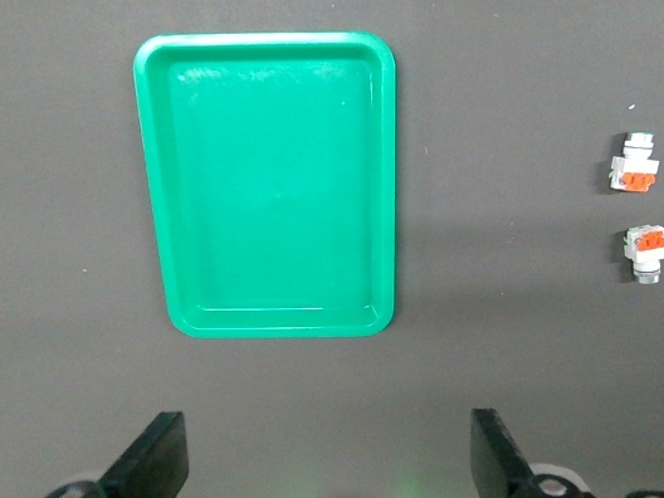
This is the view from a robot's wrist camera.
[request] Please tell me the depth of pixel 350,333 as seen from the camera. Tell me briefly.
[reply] It's roughly 57.8 centimeters from the lens.
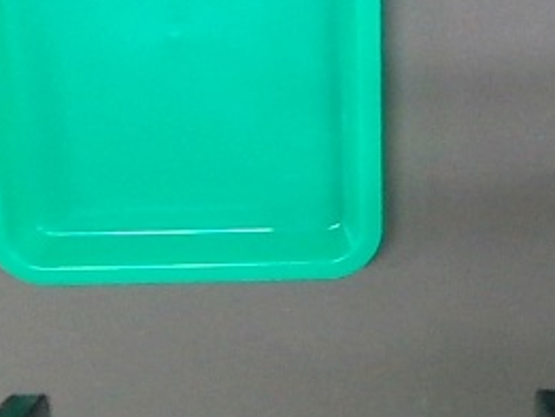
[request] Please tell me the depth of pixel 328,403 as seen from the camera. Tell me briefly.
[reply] It's roughly 63.7 centimeters from the lens.
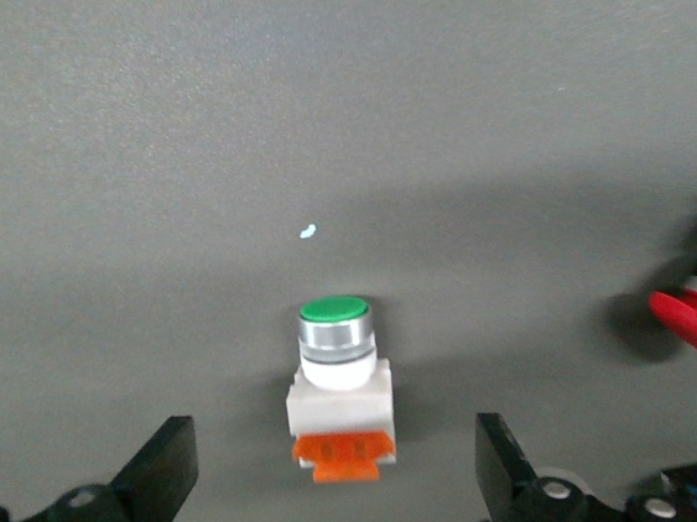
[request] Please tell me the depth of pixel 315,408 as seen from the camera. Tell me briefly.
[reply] It's roughly 17.1 centimeters from the lens.
